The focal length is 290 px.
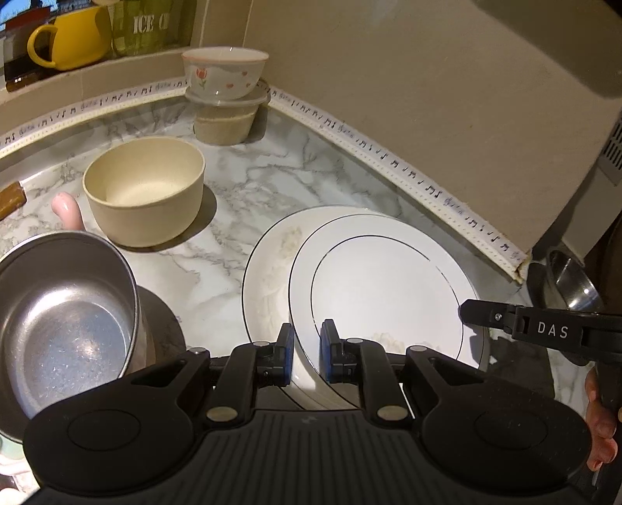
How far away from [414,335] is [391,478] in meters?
0.16

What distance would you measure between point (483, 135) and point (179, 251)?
29.4 cm

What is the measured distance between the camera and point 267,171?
345mm

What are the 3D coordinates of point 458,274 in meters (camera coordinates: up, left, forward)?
(-0.014, -0.126, 0.221)

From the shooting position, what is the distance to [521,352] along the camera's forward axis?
24.6cm

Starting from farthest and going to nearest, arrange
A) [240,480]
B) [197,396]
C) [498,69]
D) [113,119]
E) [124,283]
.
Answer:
1. [113,119]
2. [498,69]
3. [124,283]
4. [197,396]
5. [240,480]

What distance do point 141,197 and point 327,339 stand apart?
9.86 inches

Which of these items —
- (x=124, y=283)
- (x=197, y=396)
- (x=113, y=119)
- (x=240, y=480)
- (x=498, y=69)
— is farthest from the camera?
(x=113, y=119)

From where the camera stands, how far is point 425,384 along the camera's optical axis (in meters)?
0.07

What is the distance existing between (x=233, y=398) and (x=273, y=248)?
15.6 cm

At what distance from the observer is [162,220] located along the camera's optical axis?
20.5 centimetres

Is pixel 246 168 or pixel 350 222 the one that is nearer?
pixel 350 222

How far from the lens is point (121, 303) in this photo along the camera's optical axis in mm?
149

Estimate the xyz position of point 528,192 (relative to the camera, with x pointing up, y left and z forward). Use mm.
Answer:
(60, -204, 208)

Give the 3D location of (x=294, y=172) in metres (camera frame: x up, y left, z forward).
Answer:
(0.107, 0.017, 0.357)

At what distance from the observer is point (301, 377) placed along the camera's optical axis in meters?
0.15

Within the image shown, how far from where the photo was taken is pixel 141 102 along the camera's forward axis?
31.0 centimetres

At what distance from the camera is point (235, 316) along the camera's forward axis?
208mm

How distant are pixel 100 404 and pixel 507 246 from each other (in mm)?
321

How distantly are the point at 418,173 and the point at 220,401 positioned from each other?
292 millimetres

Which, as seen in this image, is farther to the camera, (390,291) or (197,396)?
(390,291)

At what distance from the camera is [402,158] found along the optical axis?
293mm

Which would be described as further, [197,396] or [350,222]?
[350,222]
